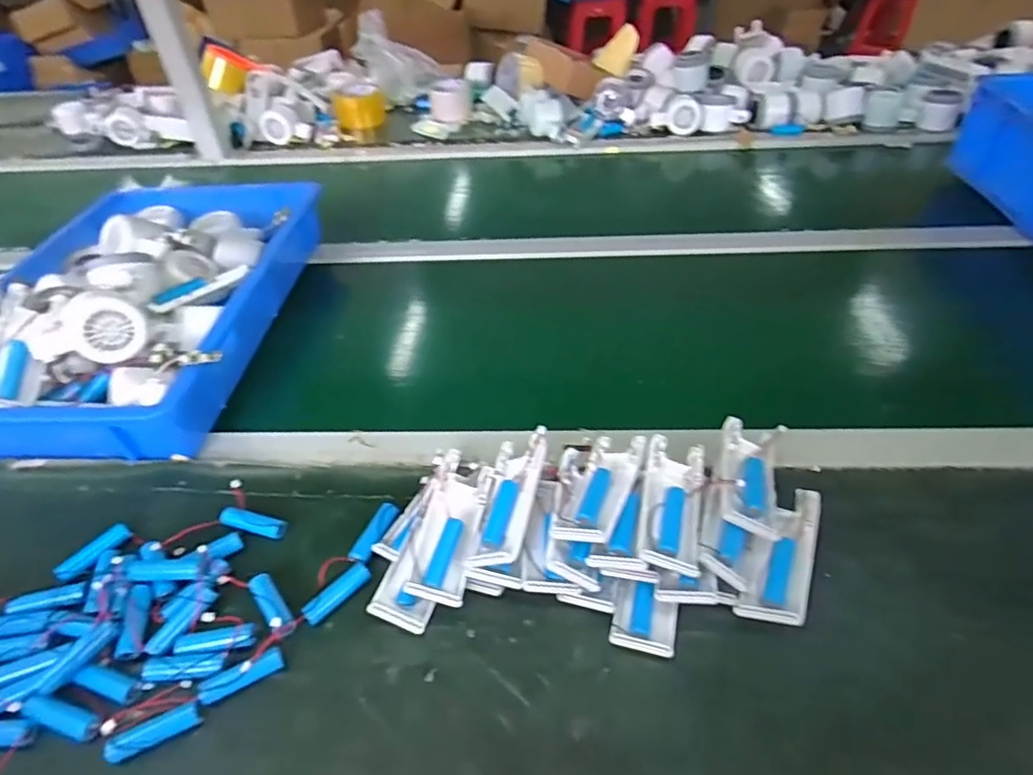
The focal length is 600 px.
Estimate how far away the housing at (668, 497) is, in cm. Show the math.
Opposite edges: (664, 436), (657, 567)
Real span ≈ 9.0 cm
Span in the image = sqrt((664 - 657)^2 + (567 - 436)^2) = 131 px
Depth = focal length * real span / span in the image = 600 * 9.0 / 131 = 41.2 cm
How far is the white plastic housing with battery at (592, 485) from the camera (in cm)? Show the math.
Opposite edges: (608, 437), (558, 540)
Real span ≈ 8.3 cm
Span in the image = sqrt((608 - 558)^2 + (540 - 437)^2) = 114 px
Depth = focal length * real span / span in the image = 600 * 8.3 / 114 = 43.7 cm
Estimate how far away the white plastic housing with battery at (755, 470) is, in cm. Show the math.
Opposite edges: (779, 426), (770, 539)
Real span ≈ 8.5 cm
Span in the image = sqrt((779 - 770)^2 + (539 - 426)^2) = 113 px
Depth = focal length * real span / span in the image = 600 * 8.5 / 113 = 45.1 cm
